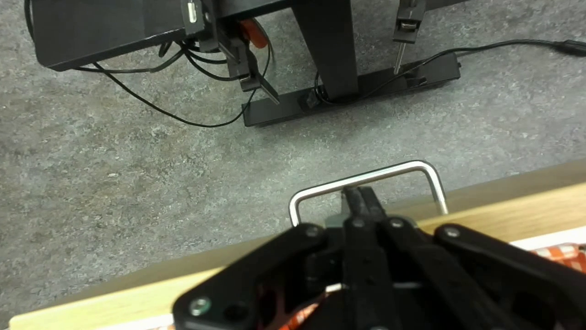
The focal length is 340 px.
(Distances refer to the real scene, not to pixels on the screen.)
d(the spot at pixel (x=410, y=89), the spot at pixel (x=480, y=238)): 0.87 m.
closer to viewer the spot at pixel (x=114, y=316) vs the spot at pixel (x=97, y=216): The spot at pixel (x=114, y=316).
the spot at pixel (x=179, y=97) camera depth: 1.14 m.
